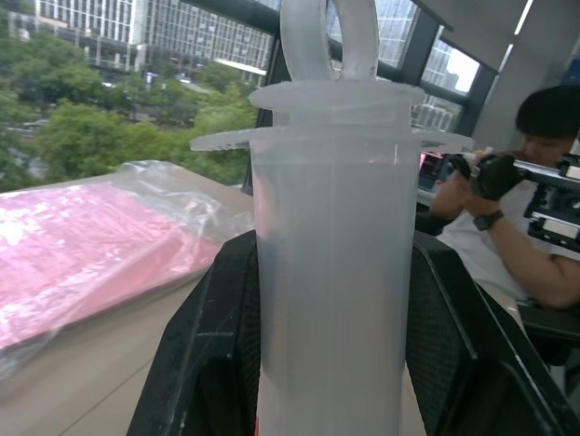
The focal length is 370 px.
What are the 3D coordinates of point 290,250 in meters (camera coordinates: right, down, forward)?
(0.000, 0.007, 0.076)

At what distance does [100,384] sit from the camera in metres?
0.27

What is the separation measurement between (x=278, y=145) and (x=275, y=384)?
2.13 inches

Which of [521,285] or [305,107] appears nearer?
[305,107]

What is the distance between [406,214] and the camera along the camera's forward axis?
2.95 inches

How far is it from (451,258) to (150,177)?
0.54 meters

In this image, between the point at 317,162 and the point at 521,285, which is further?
the point at 521,285

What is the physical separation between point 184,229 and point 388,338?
0.43 m

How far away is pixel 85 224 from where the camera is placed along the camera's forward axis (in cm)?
42.2

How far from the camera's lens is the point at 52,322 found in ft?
0.95

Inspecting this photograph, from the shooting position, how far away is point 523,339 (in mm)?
60

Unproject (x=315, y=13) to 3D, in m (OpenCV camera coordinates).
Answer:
(0.005, -0.041, 0.073)

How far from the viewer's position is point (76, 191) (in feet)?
1.60

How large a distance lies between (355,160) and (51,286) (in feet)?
1.10

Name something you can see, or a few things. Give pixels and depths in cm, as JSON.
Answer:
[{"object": "person", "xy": [525, 248], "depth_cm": 86.6}]

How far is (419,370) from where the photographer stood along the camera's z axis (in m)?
0.07

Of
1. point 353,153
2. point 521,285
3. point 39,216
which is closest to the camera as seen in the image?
point 353,153

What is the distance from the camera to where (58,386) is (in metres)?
0.26
